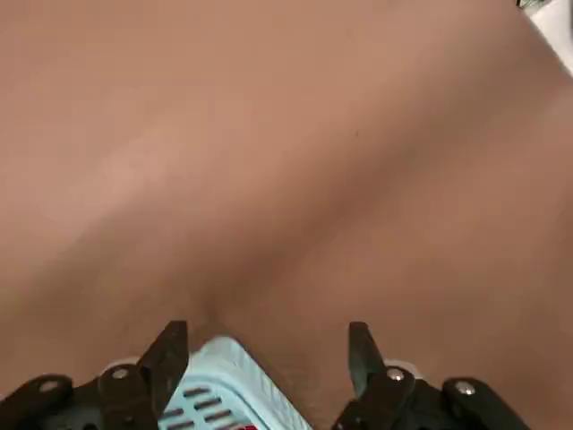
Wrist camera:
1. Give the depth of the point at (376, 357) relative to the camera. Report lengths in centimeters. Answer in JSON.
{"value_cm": 11.6}
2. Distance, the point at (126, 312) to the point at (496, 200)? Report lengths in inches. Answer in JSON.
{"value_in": 20.8}
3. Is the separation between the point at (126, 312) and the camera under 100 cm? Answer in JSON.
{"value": true}
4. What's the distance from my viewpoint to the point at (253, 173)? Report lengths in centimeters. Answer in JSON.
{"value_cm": 46.6}
